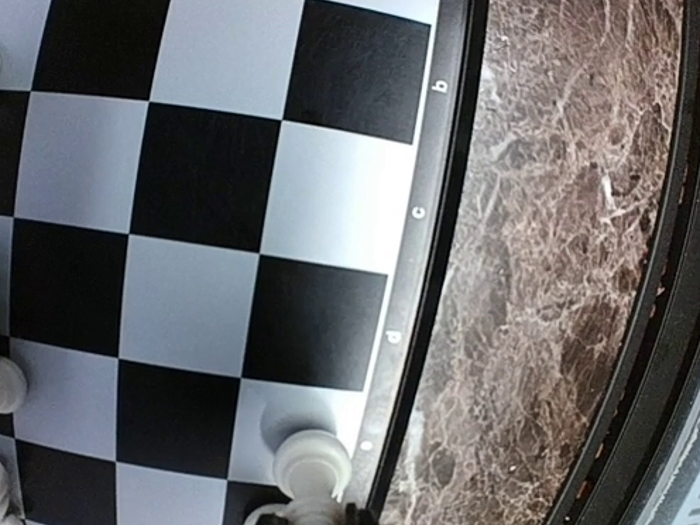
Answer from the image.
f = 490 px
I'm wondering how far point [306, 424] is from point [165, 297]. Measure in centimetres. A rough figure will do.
It comes to 5 centimetres.
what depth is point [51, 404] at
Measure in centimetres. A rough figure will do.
That's 11 centimetres.
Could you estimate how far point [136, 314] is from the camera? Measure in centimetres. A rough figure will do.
Close to 11 centimetres.
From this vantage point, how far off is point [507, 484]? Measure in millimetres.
That's 158 millimetres.
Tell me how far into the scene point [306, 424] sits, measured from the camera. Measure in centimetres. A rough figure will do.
Point [306, 424] sits about 12 centimetres away.
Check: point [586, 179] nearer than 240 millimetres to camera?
Yes
